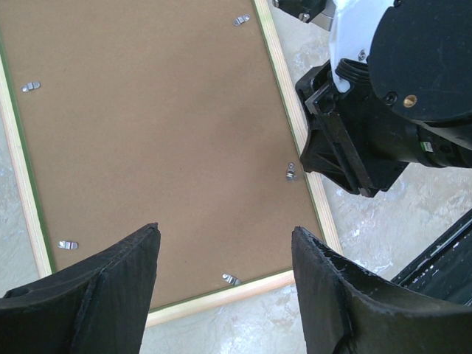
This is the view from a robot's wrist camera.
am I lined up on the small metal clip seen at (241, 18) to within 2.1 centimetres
no
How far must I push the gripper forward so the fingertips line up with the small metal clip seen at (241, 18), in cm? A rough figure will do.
Along the gripper's pointing direction, the small metal clip seen at (241, 18) lies ahead of the fingertips by 33 centimetres.
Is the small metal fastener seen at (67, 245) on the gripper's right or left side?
Relative to the gripper, the small metal fastener seen at (67, 245) is on the left.
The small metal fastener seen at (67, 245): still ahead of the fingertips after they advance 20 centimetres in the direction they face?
no
